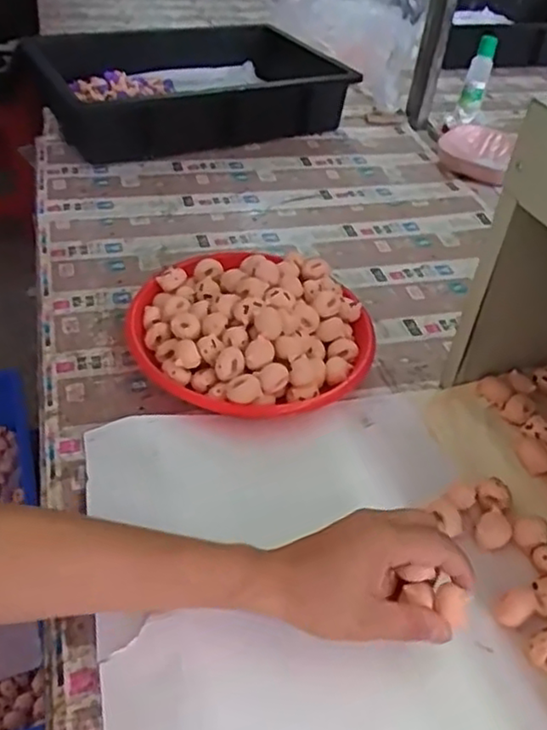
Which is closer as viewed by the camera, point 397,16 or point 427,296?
point 427,296

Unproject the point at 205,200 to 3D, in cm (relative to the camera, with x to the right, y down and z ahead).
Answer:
(-9.1, -21.8, 88.0)

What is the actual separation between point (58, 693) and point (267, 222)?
1.949 ft

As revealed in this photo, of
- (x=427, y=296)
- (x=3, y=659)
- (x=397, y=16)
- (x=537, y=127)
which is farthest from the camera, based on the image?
(x=397, y=16)

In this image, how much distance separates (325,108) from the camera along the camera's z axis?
39.49 inches

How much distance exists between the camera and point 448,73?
1330mm

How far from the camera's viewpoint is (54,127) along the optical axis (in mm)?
1007

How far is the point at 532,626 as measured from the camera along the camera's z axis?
18.60 inches

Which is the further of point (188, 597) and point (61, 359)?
point (61, 359)

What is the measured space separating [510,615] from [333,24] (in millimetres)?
1136

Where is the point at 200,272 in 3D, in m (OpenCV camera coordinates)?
(-0.076, -0.096, 0.689)

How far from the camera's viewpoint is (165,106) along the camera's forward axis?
0.91 m

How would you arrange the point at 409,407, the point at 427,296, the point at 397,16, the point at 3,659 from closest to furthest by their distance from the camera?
the point at 409,407 < the point at 427,296 < the point at 3,659 < the point at 397,16

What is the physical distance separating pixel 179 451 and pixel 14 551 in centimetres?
17.2

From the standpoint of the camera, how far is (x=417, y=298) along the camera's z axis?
2.491 feet

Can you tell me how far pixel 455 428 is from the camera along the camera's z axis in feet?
1.98

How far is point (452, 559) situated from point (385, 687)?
3.59 inches

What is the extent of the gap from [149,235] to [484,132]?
0.57 meters

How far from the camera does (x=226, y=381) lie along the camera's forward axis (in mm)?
585

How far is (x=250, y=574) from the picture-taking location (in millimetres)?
423

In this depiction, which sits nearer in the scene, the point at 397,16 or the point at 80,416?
the point at 80,416

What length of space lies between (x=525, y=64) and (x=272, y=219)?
80.5cm

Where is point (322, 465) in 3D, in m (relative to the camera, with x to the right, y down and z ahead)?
(0.040, 0.082, 0.561)
